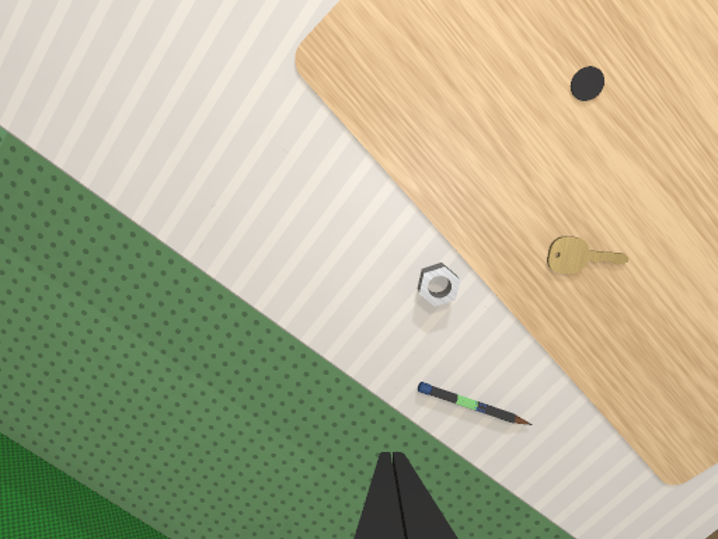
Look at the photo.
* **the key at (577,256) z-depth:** 30.7 cm.
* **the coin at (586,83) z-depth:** 28.2 cm.
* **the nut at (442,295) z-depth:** 31.3 cm.
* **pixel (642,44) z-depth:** 27.7 cm.
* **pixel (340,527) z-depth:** 134.9 cm.
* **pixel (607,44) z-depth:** 27.8 cm.
